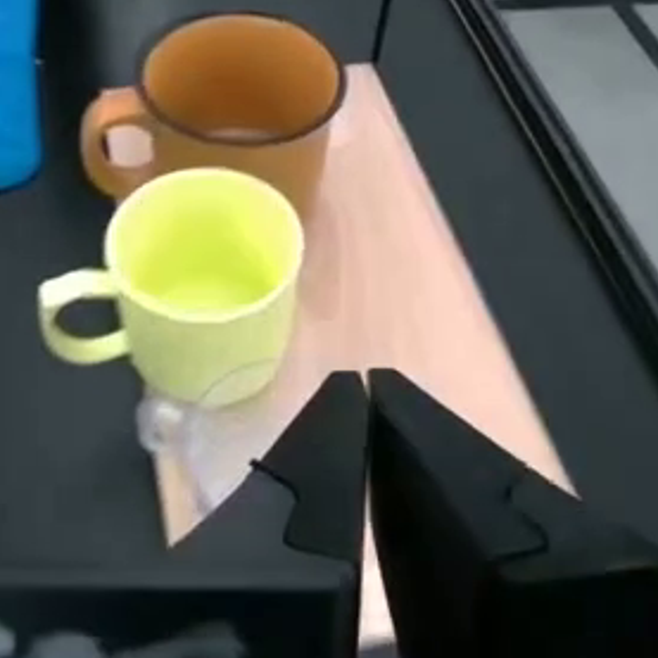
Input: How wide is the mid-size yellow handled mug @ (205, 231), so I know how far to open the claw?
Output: 85 mm
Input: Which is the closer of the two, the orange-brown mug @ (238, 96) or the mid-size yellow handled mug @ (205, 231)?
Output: the mid-size yellow handled mug
